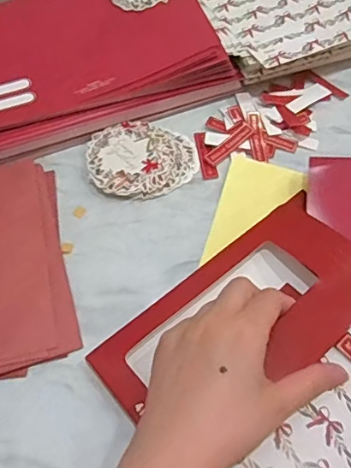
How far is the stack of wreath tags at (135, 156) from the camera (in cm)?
48.1
